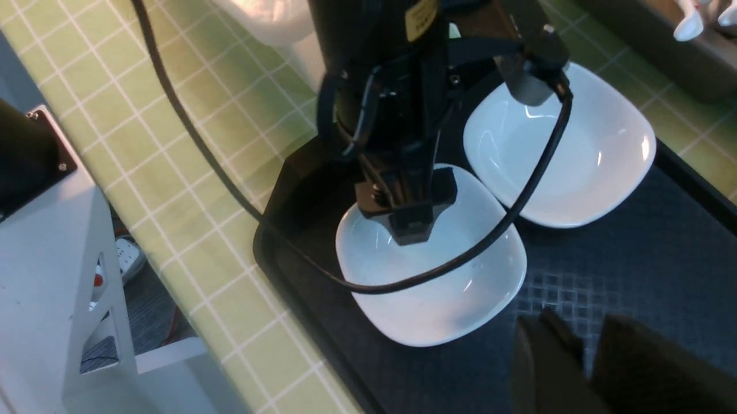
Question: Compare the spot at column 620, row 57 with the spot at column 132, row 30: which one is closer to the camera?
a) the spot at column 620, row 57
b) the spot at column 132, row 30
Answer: a) the spot at column 620, row 57

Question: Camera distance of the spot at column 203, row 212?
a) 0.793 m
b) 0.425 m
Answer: b) 0.425 m

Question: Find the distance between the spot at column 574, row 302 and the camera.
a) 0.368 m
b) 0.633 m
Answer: a) 0.368 m

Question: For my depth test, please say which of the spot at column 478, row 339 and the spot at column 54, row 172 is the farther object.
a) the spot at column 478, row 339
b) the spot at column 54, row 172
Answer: b) the spot at column 54, row 172

